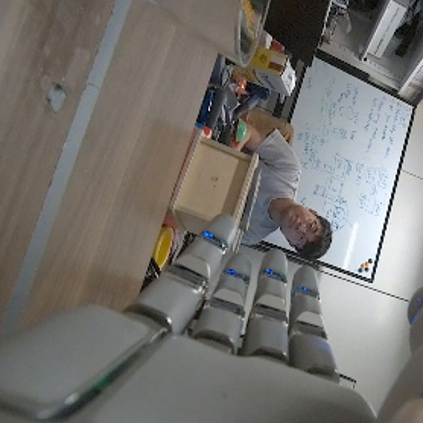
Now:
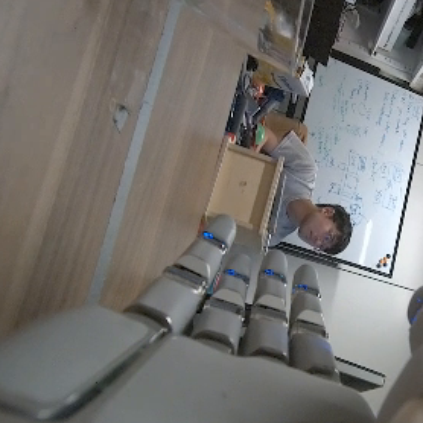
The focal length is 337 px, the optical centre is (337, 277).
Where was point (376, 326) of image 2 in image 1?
[355, 331]
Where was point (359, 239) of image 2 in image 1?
[343, 243]
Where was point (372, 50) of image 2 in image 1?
[362, 56]
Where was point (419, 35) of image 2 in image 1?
[409, 44]
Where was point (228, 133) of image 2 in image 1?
[203, 126]
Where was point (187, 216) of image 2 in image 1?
[148, 208]
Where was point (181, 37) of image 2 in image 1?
[137, 20]
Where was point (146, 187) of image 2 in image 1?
[93, 174]
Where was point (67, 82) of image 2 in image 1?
out of view
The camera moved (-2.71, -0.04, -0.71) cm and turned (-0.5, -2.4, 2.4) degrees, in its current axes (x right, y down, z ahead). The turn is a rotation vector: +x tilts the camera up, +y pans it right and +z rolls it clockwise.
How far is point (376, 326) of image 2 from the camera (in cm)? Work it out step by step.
Same point in image 1: (355, 331)
Lens distortion: small
Corrected for the turn = (355, 331) rotated by (0.5, 2.4, -2.4) degrees = (371, 327)
Disparity in x = 371 − 376 = -5 px, too small to triangulate
Depth by eye ≈ 233.8 cm
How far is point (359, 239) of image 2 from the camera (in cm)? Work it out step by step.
Same point in image 1: (343, 243)
Lens distortion: small
Corrected for the turn = (343, 243) rotated by (0.5, 2.4, -2.4) degrees = (356, 239)
Disparity in x = 356 − 359 = -3 px, too small to triangulate
Depth by eye ≈ 210.6 cm
